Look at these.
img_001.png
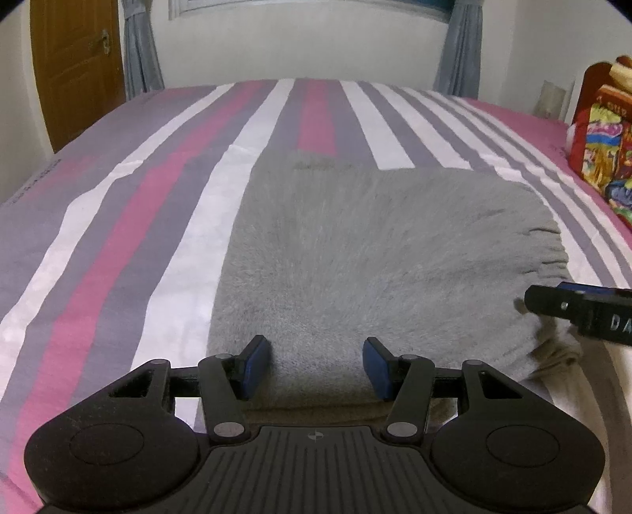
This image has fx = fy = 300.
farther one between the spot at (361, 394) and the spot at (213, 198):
the spot at (213, 198)
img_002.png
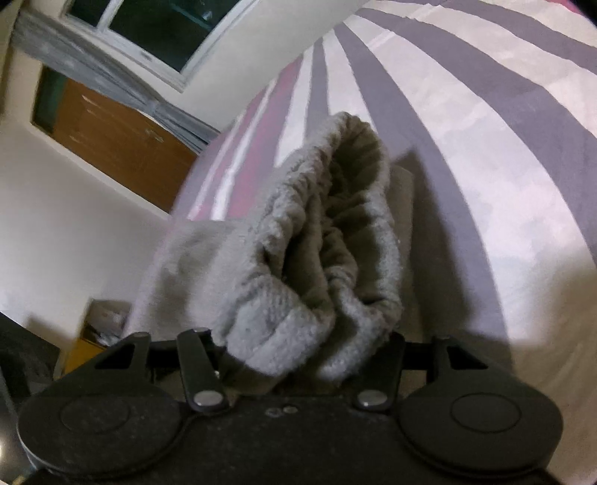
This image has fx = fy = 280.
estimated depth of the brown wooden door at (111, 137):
189 cm
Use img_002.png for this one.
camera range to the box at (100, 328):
158 cm
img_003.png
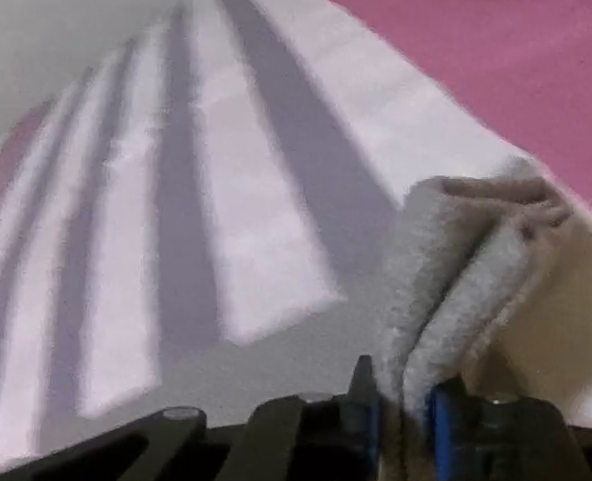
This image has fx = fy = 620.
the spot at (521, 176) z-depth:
27 cm
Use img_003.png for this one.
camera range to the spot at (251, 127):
47 cm
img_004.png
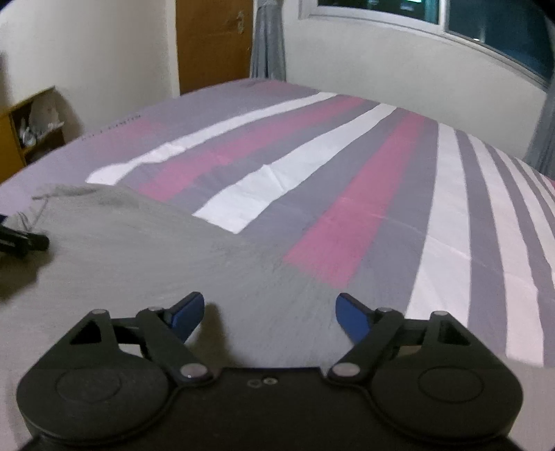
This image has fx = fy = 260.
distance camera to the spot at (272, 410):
4 cm
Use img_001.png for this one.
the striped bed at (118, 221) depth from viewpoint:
27 cm
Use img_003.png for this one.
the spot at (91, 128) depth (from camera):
76 cm
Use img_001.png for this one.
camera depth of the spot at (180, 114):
56 cm
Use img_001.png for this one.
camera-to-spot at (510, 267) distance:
17 cm
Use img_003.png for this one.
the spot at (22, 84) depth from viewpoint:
182 cm
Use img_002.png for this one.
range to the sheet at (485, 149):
14 cm
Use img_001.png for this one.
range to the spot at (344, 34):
124 cm
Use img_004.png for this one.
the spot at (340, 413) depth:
4 cm
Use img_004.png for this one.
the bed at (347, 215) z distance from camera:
27 cm
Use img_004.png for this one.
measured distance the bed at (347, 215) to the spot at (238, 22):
193 cm
